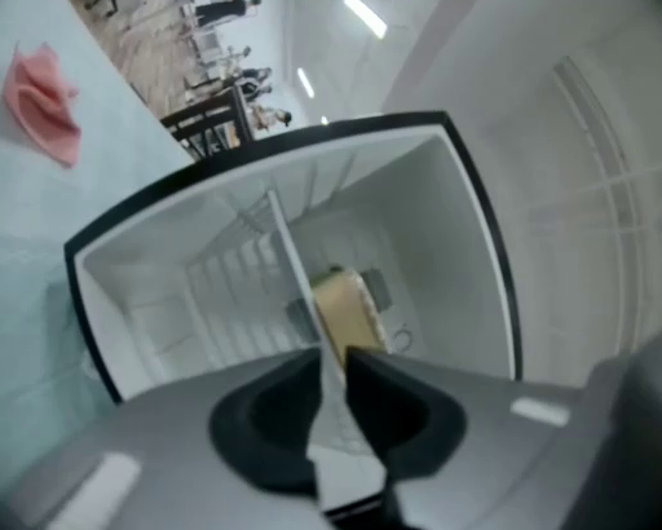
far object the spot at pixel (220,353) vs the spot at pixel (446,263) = The spot at pixel (220,353).
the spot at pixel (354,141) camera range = 15.1cm.
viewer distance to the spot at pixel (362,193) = 29.2cm.
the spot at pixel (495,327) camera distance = 19.2cm.
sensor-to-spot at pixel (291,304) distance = 33.7cm.
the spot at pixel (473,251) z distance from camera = 19.2cm.
